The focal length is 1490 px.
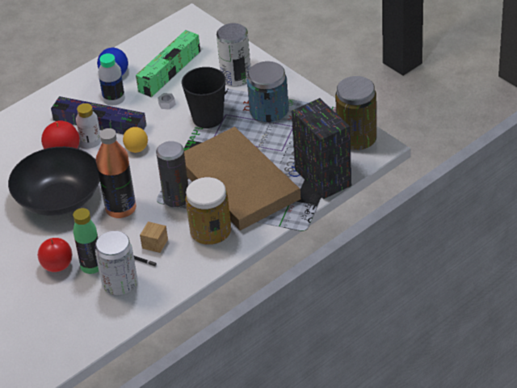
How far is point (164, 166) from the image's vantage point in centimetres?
281.9

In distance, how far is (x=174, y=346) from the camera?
3.667 m

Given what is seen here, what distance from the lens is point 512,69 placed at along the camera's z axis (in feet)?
13.964

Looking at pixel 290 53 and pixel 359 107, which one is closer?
pixel 359 107

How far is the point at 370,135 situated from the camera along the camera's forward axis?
296.0 cm

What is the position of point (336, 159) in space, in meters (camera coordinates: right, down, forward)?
(0.148, -0.065, 2.837)

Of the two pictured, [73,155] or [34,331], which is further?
[73,155]

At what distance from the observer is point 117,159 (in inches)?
110.00

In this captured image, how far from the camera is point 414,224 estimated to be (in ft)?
7.789

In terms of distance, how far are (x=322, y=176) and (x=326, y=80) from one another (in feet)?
5.083

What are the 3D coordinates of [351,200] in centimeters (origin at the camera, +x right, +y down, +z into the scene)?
(25.0, 1.8, 399.5)

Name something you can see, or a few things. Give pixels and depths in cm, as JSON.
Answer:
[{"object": "jar", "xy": [115, 263], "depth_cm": 267.7}, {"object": "box", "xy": [168, 63], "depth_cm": 315.0}]

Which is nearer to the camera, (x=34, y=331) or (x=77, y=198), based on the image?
(x=34, y=331)

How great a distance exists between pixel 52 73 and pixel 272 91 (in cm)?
160.8

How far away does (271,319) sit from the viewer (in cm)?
223.1

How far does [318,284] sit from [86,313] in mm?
607

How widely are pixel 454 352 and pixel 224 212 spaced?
1.622ft

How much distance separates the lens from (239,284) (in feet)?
12.477
